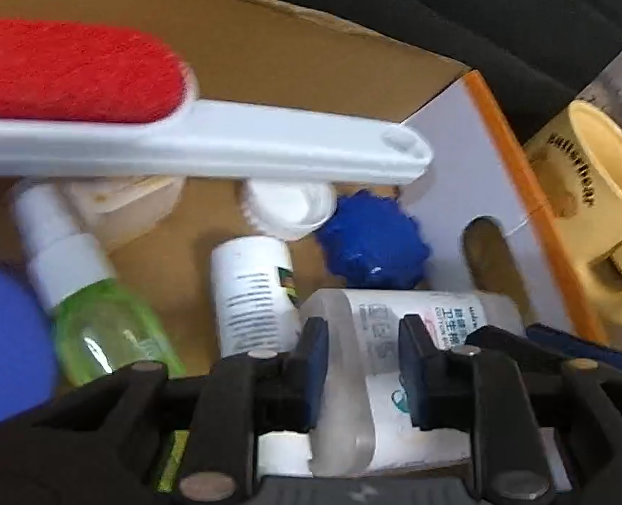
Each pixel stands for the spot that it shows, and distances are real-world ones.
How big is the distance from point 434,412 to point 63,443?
6.9 cm

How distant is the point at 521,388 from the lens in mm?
86

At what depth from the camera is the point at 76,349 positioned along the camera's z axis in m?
0.140

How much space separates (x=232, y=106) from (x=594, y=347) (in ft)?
0.522

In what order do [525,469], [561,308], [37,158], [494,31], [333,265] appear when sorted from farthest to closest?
[494,31] → [333,265] → [561,308] → [37,158] → [525,469]

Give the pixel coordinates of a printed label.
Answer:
(427, 317)

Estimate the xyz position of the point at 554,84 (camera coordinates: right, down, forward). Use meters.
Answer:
(0.175, -0.120, 0.344)

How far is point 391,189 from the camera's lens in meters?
0.286

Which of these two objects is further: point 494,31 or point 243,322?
point 494,31

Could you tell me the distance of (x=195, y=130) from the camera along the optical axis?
168 millimetres

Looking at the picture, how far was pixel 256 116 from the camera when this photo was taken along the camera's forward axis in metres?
0.185

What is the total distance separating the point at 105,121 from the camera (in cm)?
14.9

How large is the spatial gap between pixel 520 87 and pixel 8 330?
347 millimetres

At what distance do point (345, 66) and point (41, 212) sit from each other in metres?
0.150

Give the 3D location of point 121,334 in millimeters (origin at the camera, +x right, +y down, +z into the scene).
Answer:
(-54, 24, 144)

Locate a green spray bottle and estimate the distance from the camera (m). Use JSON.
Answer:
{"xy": [105, 331], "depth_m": 0.142}

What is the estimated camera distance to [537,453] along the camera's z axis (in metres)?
0.066

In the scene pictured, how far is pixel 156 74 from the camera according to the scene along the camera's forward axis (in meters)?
0.163

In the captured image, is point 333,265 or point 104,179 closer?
point 104,179
